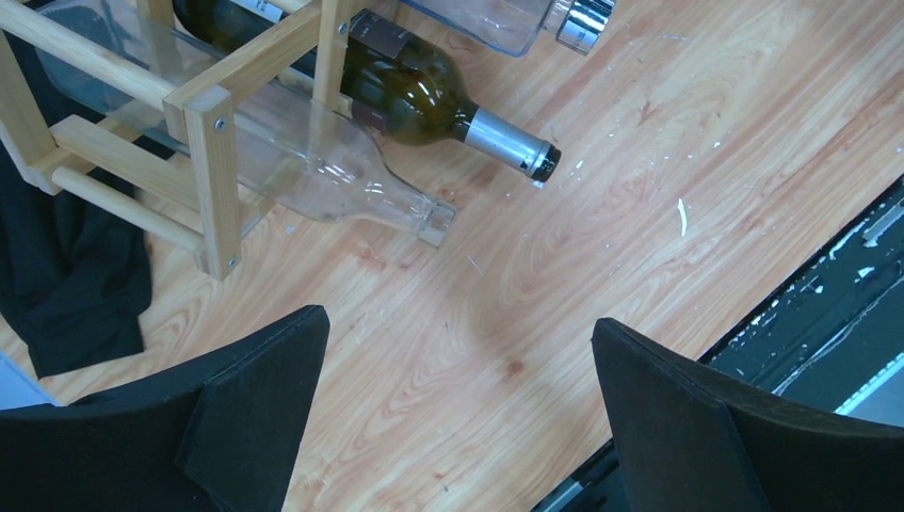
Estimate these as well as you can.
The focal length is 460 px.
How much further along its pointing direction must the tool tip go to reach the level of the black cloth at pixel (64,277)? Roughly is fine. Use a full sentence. The remaining forward travel before the fingers are even with the black cloth at pixel (64,277) is 15cm.
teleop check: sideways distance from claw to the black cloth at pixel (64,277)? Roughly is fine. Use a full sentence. I need to move sideways to line up with the black cloth at pixel (64,277), and the move is 34cm to the left.
